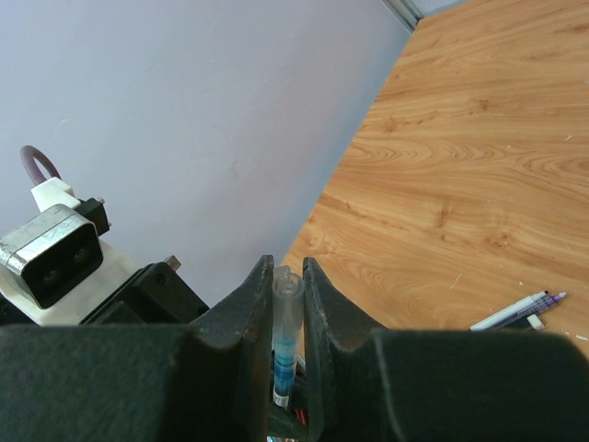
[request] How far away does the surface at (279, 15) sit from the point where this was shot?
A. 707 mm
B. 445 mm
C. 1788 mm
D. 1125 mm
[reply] A
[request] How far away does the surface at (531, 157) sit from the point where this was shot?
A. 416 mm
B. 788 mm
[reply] A
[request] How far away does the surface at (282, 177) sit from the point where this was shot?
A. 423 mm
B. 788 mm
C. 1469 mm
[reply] B
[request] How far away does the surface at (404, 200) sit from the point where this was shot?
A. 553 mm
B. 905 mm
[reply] A
